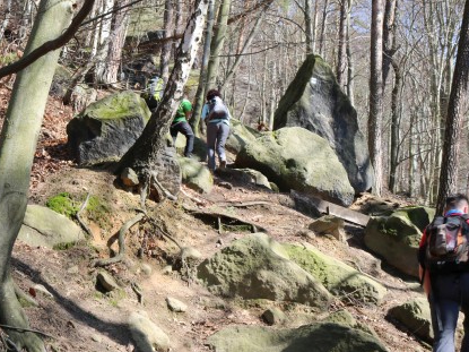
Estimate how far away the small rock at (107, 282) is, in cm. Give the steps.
Opposite edges: (96, 287), (119, 287)
Real size ≈ 26.7 cm
Size in pixels = 119 - 96 = 23 px
Focal length ≈ 620 px
Depth = focal length × real size / size in pixels = 620 × 26.7 / 23 = 719.7 cm
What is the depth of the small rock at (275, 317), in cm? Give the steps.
Opposite edges: (260, 316), (286, 316)
Real size ≈ 32.2 cm
Size in pixels = 286 - 260 = 26 px
Depth = focal length × real size / size in pixels = 620 × 32.2 / 26 = 767.8 cm
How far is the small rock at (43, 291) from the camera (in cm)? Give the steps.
Opposite edges: (32, 287), (53, 295)
Real size ≈ 22.2 cm
Size in pixels = √((53 - 32)² + (295 - 287)²) = 22 px
Depth = focal length × real size / size in pixels = 620 × 22.2 / 22 = 625.6 cm
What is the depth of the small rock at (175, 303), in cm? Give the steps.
Opposite edges: (165, 300), (187, 309)
Real size ≈ 28.6 cm
Size in pixels = √((187 - 165)² + (309 - 300)²) = 24 px
Depth = focal length × real size / size in pixels = 620 × 28.6 / 24 = 738.8 cm
